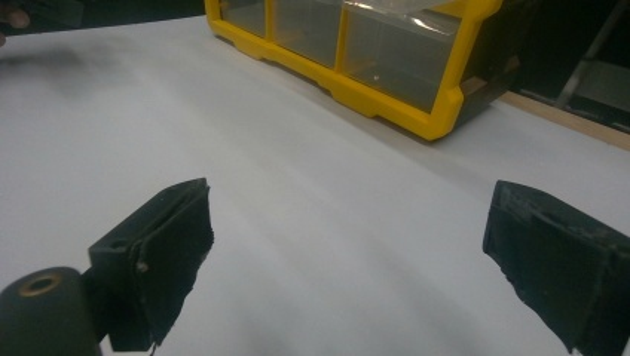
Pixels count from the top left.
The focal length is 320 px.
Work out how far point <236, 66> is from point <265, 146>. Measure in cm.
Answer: 18.2 centimetres.
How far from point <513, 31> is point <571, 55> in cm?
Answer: 138.5 centimetres.
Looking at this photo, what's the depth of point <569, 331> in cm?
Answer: 6.5 centimetres.
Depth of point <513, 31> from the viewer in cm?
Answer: 28.7 centimetres.
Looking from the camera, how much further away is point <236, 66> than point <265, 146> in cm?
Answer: 13.0 centimetres.
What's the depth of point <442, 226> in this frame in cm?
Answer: 22.1 centimetres.
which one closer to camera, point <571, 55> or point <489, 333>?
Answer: Point <489, 333>.
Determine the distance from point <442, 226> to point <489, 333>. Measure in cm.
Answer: 7.3 centimetres.
